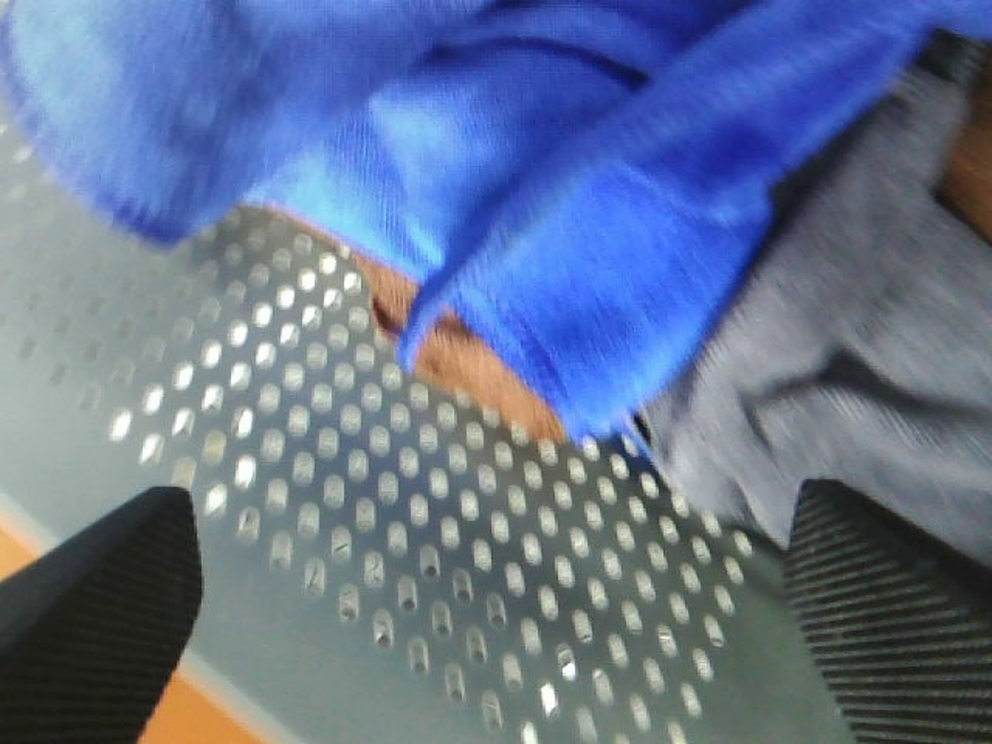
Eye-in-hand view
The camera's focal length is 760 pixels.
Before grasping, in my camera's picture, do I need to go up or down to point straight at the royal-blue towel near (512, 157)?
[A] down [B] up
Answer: B
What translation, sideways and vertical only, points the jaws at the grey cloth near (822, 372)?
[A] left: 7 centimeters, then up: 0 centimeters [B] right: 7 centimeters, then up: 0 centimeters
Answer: B
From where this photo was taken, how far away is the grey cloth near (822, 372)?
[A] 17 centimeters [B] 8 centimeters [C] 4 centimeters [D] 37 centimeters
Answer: A
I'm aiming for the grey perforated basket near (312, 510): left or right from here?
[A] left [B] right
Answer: A
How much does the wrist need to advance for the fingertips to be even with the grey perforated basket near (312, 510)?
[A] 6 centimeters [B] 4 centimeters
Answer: A
